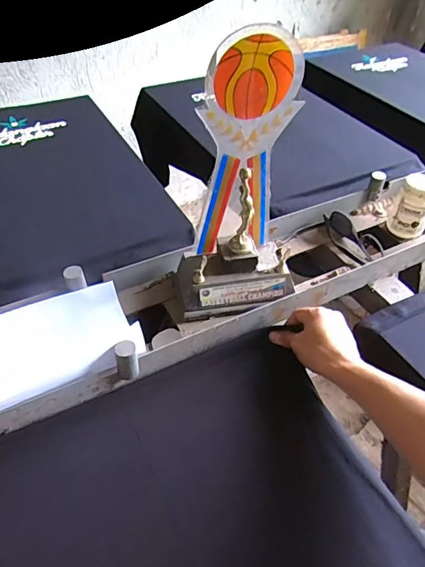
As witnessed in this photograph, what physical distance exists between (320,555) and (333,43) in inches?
88.48

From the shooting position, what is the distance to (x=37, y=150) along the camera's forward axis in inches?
37.34

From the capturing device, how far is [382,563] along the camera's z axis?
1.323 feet

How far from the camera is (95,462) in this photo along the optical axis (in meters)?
0.47

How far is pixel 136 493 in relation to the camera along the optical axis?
0.44 m

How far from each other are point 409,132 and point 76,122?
867 mm

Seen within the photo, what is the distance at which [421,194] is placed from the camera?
706 mm

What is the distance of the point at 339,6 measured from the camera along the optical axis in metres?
2.09

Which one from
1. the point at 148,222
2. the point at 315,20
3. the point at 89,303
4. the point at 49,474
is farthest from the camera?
the point at 315,20

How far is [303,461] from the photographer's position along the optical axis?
0.46 m

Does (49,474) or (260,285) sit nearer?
(49,474)

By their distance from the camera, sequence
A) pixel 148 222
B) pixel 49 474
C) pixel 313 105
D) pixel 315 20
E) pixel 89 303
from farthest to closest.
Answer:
pixel 315 20 > pixel 313 105 > pixel 148 222 > pixel 89 303 > pixel 49 474

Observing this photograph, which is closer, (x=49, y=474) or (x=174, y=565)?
(x=174, y=565)

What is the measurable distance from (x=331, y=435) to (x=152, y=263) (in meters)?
0.35

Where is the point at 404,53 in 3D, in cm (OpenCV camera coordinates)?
(63.3, -75.6, 142.7)

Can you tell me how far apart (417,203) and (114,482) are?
2.023ft

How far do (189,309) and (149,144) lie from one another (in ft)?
2.67

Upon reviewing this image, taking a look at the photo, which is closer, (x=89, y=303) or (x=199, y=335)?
(x=199, y=335)

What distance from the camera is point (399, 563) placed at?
1.326ft

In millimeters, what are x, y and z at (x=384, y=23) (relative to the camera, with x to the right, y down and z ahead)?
(853, -1290, 2147)

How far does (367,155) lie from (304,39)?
1421 mm

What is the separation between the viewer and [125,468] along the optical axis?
1.519ft

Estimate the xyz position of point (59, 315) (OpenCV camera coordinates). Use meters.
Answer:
(-0.212, 0.045, 0.599)
